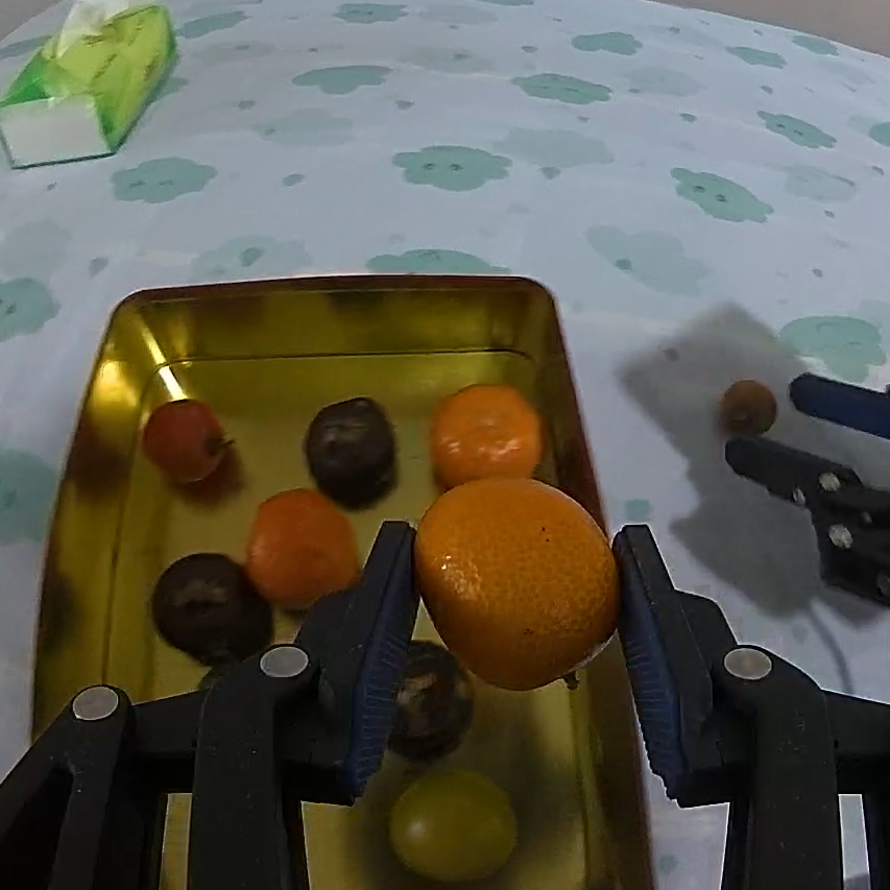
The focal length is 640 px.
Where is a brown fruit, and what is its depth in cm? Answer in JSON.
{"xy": [182, 437], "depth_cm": 21.2}
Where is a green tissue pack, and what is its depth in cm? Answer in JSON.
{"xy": [77, 98], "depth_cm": 30.6}
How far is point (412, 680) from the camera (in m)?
0.17
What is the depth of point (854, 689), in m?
0.21
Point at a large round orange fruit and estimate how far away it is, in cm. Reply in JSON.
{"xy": [518, 578], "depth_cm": 9.9}
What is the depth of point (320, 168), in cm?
34.7
